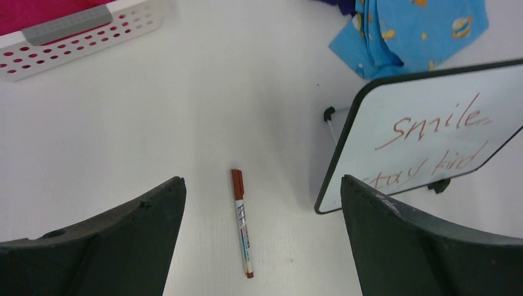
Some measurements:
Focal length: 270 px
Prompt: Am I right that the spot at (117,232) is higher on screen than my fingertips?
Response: No.

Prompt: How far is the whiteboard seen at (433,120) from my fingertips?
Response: 0.220 meters.

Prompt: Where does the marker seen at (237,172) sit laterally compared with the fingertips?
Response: Left: 0.035 meters.

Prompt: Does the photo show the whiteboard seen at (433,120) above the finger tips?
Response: Yes.

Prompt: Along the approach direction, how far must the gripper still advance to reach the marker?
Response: 0.119 meters.

